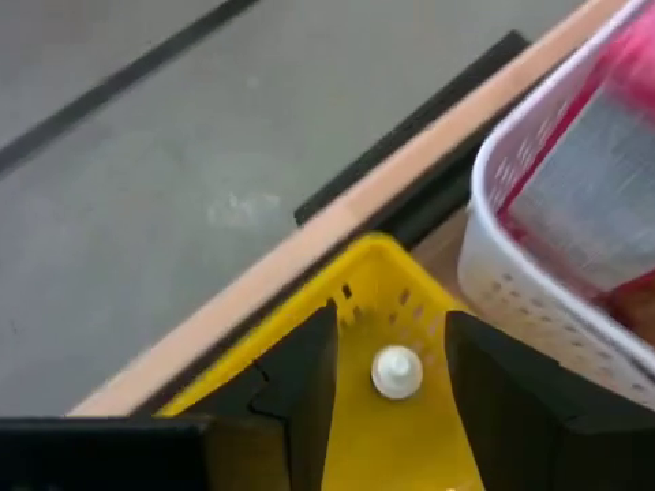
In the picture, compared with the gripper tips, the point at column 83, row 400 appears lower.
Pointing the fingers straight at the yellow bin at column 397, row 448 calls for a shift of 1 centimetre right and 8 centimetres down.
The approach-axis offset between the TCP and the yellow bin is 4 centimetres.
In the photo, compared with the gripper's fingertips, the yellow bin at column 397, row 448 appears lower.
